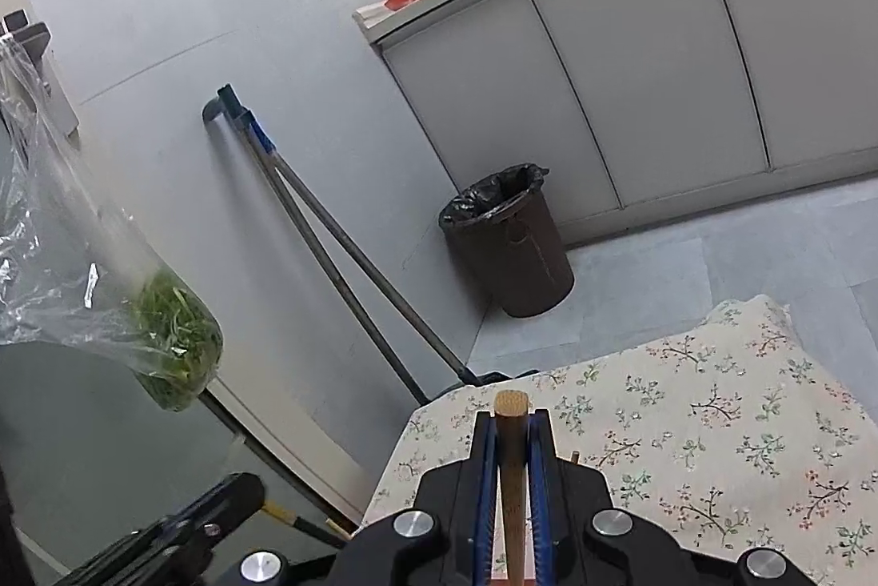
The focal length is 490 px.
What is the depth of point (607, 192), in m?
1.248
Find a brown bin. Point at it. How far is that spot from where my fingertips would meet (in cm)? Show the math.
Where the fingertips would meet: pixel (516, 443), depth ≈ 12.9 cm
Brown bin: pixel (501, 227), depth ≈ 107.7 cm
Forward = object depth − fingertip depth = 107.7 − 12.9 = 94.8 cm
Right of the fingertips ≈ -2.5 cm
Down from the fingertips ≈ -21.2 cm
Distance = √(forward² + right² + down²) = √(94.8² + (-2.5)² + (-21.2)²) = 97.2 cm
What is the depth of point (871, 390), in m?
0.652
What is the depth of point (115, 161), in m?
0.481
